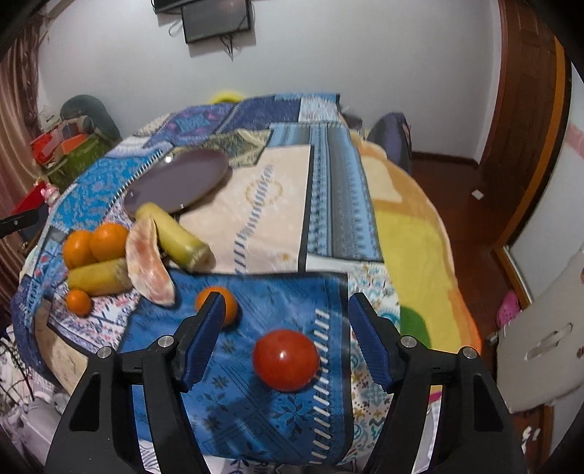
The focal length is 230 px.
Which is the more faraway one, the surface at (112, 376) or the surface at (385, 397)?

Farther: the surface at (385, 397)

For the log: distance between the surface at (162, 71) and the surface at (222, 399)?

Approximately 166.2 cm.

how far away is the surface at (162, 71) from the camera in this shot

98.6 cm.

